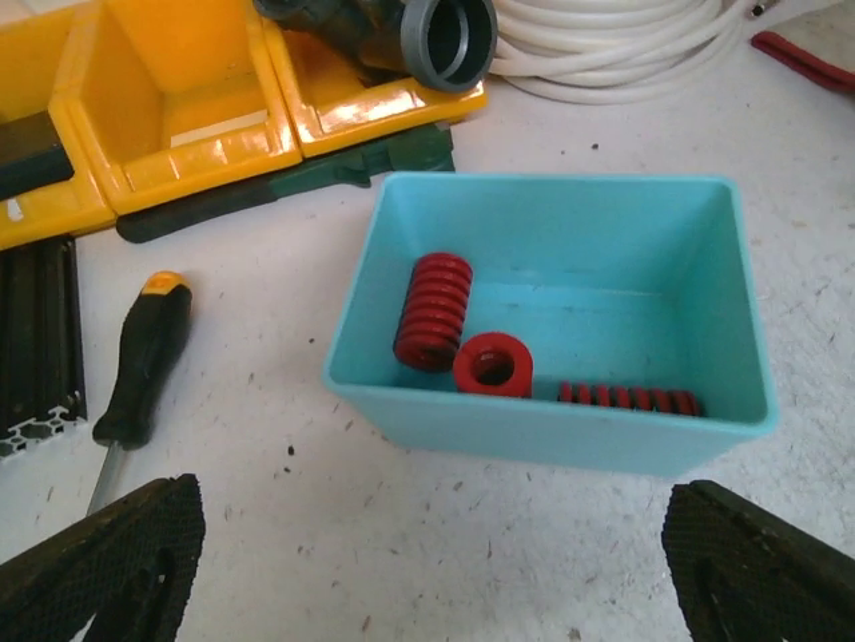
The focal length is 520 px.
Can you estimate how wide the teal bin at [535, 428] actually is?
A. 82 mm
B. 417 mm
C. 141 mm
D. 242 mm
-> C.
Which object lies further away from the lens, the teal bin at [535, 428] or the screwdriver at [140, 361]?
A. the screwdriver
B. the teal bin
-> A.
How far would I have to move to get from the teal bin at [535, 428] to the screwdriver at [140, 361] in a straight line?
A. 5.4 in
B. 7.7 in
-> B.
